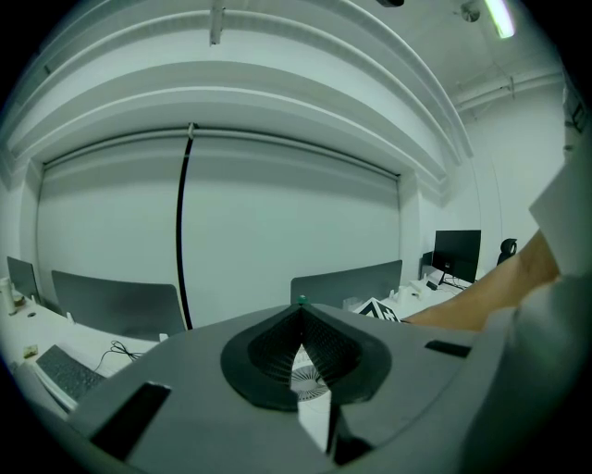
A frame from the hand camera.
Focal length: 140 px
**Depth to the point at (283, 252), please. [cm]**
77.5 cm.

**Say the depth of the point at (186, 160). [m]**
0.584 m.

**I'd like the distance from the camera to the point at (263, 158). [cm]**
73.2 cm.

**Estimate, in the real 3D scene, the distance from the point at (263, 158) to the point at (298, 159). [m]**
0.219 m.

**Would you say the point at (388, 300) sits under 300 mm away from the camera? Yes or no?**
No.

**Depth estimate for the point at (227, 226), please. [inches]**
26.3 in.

